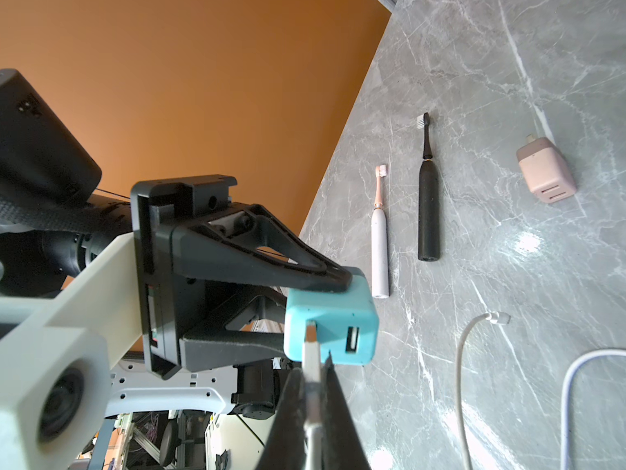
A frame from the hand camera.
How far off is point (255,281) from whoever took this picture? A rough figure will do. 13 cm
Point (488,256) or point (56,64): which one is farther away from the camera? point (56,64)
At what distance from the camera does point (14,92) appear? A rough figure will do. 13 cm
How far would I have to move to get from point (145,188) to point (488,256) in a straight line? A rough figure will do. 33 cm
